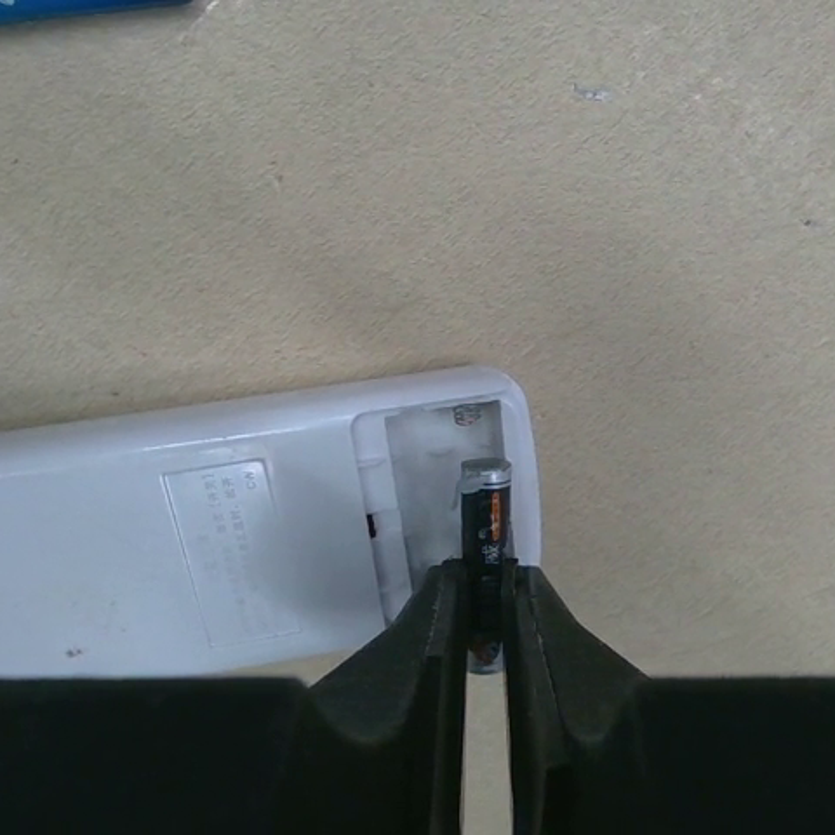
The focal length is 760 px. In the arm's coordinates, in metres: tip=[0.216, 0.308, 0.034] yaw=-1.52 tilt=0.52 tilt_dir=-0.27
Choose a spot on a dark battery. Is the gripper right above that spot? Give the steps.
Dark battery: pixel (486, 470)
Where the gripper would land: (488, 561)
Error right in the image ≈ 0.000 m
Error up in the image ≈ 0.020 m
Image right, in the arm's axes = (cos(yaw), sin(yaw)) = (cos(-1.52), sin(-1.52)) = (0.051, -0.999)
Image up, in the arm's axes = (-sin(yaw), cos(yaw)) = (0.999, 0.051)
Move = error right × image right + error up × image up = 0.000 × (0.051, -0.999) + 0.020 × (0.999, 0.051) = (0.020, 0.001) m
Goal = tip + move = (0.216, 0.308) + (0.020, 0.001) = (0.236, 0.309) m
Distance to move = √(0.020² + 0.001²) = 0.02002 m
Lined up (within 0.02 m)? 0.02002 ≥ 0.02, so no
